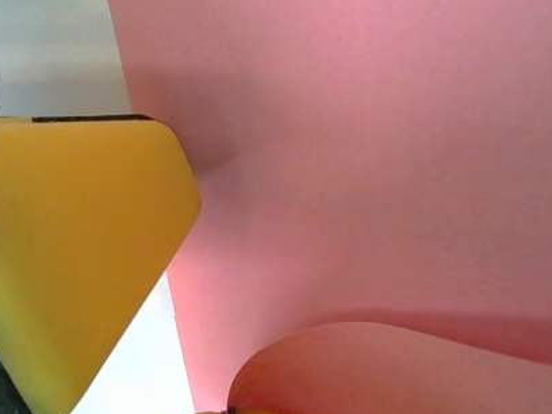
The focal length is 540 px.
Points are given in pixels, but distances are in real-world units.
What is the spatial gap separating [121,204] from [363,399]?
0.044 m

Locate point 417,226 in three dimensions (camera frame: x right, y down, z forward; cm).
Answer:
(1.8, 0.3, 7.1)

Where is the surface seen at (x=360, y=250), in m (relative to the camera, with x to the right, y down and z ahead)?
(0.012, 0.006, 0.077)

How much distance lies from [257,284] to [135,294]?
29 mm

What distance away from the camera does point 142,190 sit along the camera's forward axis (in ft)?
0.230

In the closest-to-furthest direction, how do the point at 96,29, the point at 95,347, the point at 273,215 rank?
1. the point at 95,347
2. the point at 273,215
3. the point at 96,29

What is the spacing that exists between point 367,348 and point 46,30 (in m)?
0.101

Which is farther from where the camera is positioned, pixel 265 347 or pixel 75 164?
pixel 265 347

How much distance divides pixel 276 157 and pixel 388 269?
0.95 inches

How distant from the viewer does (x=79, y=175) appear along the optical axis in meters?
0.061

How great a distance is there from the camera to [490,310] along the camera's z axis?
0.066 metres

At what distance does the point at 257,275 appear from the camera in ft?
0.299

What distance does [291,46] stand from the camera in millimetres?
79

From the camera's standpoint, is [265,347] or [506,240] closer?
[506,240]

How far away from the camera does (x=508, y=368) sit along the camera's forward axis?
64mm

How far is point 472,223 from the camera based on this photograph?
2.61 inches

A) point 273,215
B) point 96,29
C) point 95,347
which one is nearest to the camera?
point 95,347

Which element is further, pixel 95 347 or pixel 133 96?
pixel 133 96

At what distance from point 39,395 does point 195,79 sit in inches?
2.29

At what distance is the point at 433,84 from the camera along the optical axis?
67 millimetres

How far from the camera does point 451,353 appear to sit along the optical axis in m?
0.068

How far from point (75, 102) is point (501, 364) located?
100 millimetres

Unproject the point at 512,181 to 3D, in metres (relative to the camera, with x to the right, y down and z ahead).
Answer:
(0.026, -0.003, 0.063)
